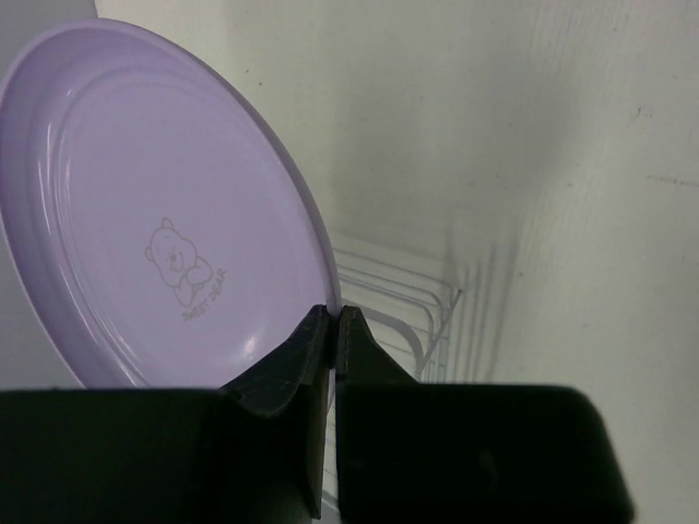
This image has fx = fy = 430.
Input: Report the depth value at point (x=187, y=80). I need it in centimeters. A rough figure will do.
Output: About 15 cm
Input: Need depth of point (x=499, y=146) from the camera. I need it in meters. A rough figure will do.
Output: About 0.29 m
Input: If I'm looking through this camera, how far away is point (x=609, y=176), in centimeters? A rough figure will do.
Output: About 26 cm
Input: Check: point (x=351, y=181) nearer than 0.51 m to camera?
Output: Yep
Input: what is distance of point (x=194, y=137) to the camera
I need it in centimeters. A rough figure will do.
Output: About 16 cm
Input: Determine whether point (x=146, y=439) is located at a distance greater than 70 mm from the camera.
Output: Nope
